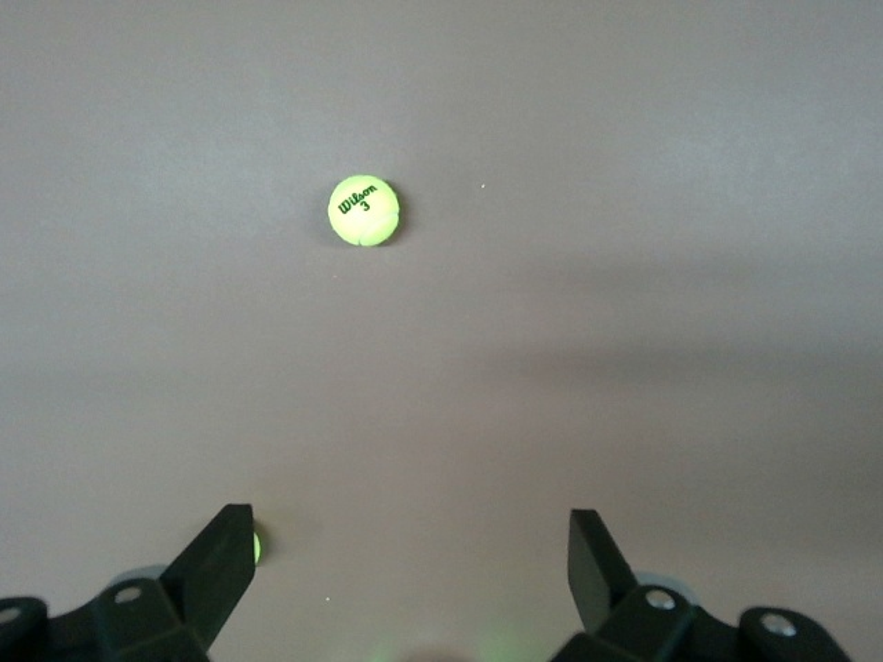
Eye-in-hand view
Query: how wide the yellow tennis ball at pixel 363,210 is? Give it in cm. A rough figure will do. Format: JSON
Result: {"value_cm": 7}
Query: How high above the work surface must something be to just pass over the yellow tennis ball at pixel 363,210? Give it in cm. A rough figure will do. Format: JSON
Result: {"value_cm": 6}
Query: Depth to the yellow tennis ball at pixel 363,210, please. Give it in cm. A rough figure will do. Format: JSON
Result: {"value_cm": 50}
